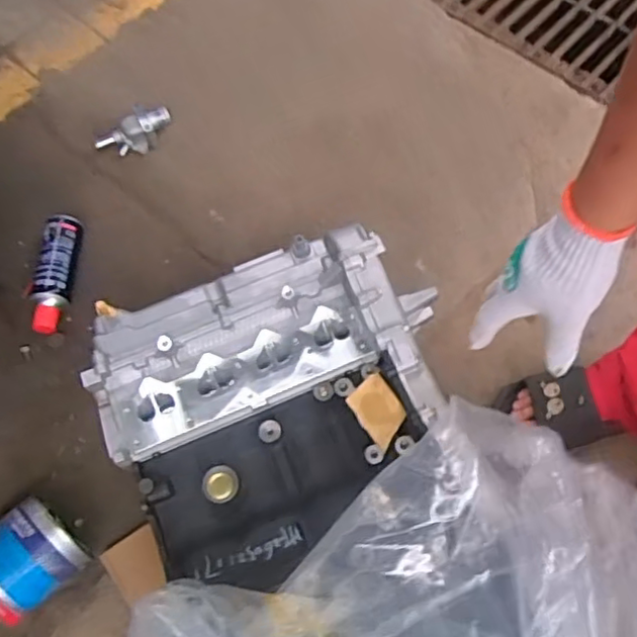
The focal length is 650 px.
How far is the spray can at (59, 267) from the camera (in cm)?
102.8
